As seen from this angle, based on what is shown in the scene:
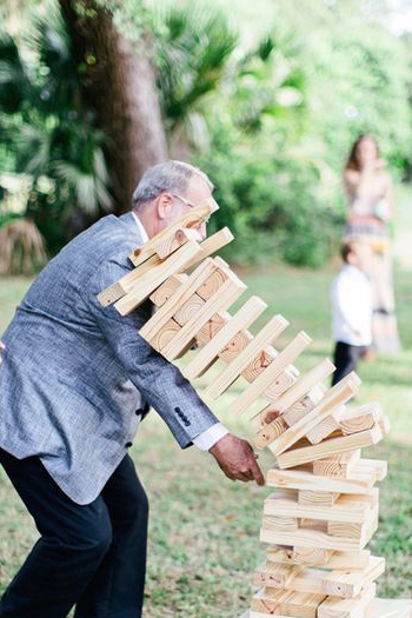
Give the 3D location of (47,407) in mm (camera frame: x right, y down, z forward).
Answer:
(-545, 341, 3637)

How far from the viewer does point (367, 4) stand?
140 ft

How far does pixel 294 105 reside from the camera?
17947 mm

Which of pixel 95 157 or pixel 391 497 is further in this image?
pixel 95 157

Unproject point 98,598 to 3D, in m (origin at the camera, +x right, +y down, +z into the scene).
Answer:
(-0.41, 1.11, 4.00)

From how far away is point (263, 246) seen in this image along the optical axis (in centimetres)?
1858

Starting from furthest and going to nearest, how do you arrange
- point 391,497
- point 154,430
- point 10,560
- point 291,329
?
point 291,329 > point 154,430 > point 391,497 > point 10,560

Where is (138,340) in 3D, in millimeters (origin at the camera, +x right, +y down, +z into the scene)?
(-224, 106, 3500)

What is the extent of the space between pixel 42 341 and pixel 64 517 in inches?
24.3

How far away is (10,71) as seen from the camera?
15417 millimetres

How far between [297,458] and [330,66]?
62.3 ft

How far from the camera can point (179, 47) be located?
50.1 ft

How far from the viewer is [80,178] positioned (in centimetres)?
1488

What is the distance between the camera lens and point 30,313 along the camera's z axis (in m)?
3.76

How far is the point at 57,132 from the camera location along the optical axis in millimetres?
15393

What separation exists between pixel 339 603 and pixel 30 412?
48.1 inches

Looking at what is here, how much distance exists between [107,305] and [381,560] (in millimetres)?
1304

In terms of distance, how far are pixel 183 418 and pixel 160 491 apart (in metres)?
3.11

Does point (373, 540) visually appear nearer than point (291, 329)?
Yes

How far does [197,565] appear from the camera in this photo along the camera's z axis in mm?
5203

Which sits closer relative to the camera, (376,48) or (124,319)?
(124,319)

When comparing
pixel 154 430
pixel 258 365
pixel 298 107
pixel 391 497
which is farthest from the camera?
pixel 298 107

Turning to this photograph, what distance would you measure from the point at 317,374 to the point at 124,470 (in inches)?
40.0
